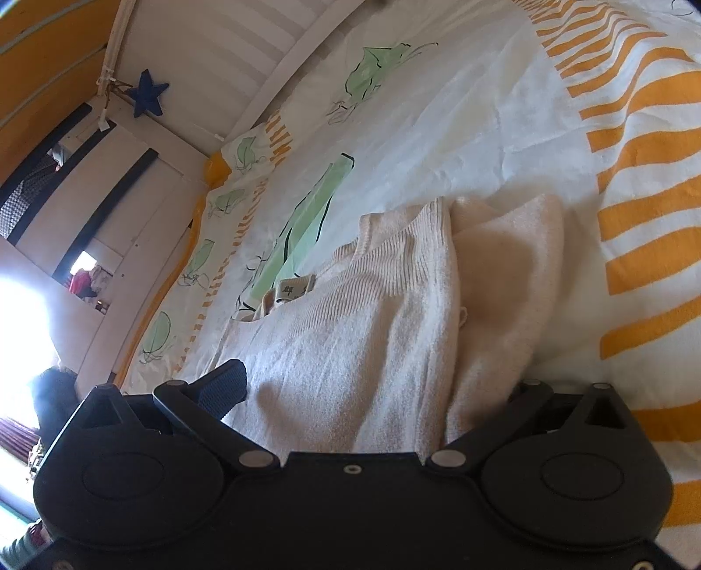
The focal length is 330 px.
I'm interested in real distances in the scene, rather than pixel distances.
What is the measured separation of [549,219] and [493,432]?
0.082 metres

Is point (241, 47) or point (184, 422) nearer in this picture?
point (184, 422)

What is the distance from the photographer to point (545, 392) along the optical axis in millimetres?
79

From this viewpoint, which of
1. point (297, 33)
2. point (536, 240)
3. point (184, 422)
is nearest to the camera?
point (184, 422)

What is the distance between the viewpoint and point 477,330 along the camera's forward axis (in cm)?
10.9

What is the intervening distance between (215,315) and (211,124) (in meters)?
0.992

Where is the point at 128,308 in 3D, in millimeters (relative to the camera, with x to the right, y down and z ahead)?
(-800, 71, 953)

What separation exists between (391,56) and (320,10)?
364mm

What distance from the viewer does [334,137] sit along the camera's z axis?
23.52 inches

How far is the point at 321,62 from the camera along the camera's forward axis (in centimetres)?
78.4

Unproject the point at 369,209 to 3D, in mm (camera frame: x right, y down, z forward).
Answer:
(12, -67, 278)

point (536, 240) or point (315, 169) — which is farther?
point (315, 169)

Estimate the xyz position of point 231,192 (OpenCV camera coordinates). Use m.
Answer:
(-0.419, -0.325, 1.026)

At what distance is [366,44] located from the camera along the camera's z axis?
2.261ft

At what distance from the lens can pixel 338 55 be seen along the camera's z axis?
0.742m

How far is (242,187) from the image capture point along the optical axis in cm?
101.0

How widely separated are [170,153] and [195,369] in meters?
1.146

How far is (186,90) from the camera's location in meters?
1.029

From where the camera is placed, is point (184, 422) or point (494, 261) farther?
point (494, 261)

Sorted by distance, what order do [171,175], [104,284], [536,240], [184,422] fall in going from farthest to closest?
[171,175] > [104,284] > [536,240] > [184,422]

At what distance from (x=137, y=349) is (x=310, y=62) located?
1.028m

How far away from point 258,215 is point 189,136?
86.9 centimetres

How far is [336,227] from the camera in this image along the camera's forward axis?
31.9cm
